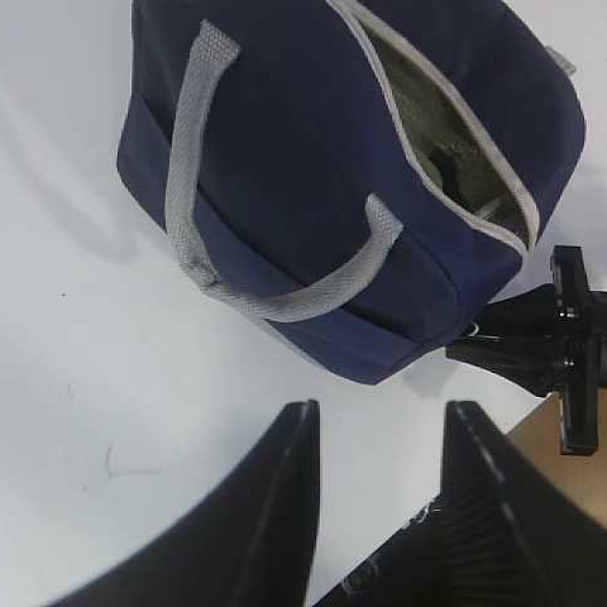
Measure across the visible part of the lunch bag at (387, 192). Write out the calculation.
Real span ≈ 28.4 cm
Edges: (129, 192), (562, 192)
Span in pixels = 562 − 129 = 433 px
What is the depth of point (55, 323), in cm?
40.6
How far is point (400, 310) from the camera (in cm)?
32.2
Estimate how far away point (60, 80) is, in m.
0.449
